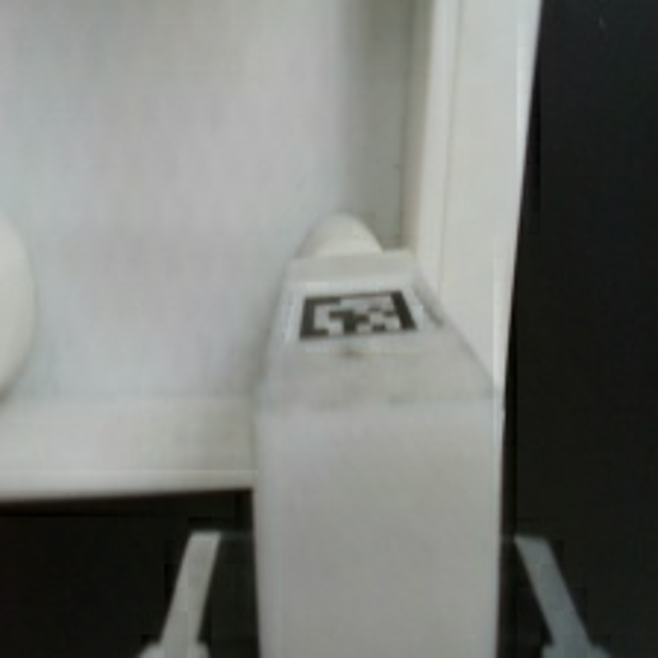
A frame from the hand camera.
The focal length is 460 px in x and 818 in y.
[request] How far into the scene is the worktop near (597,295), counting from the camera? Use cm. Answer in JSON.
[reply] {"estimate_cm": 16.3}
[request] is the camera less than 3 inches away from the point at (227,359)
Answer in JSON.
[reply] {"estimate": false}
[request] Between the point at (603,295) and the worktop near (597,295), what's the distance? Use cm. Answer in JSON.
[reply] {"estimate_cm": 0.2}
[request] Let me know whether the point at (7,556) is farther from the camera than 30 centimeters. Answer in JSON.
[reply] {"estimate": false}
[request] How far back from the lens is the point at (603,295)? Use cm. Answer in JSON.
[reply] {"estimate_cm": 16.4}
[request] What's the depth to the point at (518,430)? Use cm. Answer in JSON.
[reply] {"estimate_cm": 17.0}
